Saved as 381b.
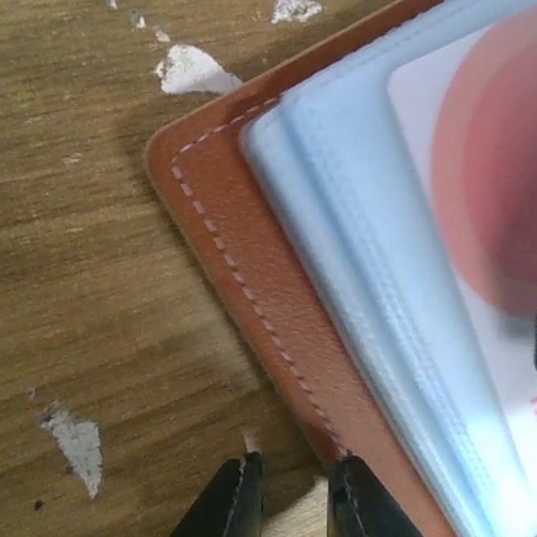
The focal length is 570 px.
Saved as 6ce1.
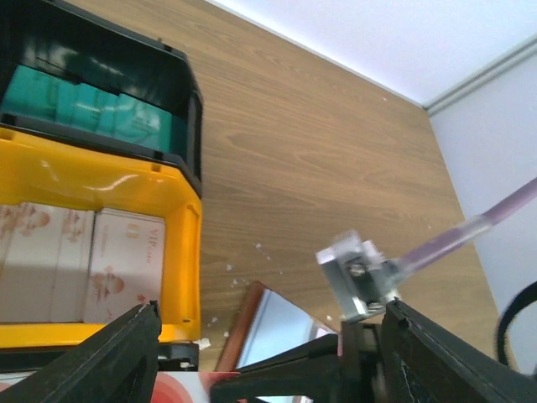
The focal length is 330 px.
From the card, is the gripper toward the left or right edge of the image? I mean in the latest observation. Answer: right
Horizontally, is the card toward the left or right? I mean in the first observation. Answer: right
